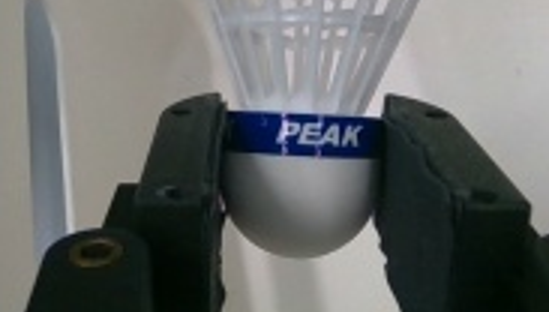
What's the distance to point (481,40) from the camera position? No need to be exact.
The depth is 26 cm.
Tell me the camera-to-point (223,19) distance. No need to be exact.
8 cm from the camera.
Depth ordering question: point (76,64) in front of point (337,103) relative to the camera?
No
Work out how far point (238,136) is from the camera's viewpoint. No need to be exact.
Estimated at 8 cm.
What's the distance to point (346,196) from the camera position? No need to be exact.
That's 9 cm.
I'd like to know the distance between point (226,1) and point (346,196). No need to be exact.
It comes to 3 cm.
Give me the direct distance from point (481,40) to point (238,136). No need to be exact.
That's roughly 20 cm.
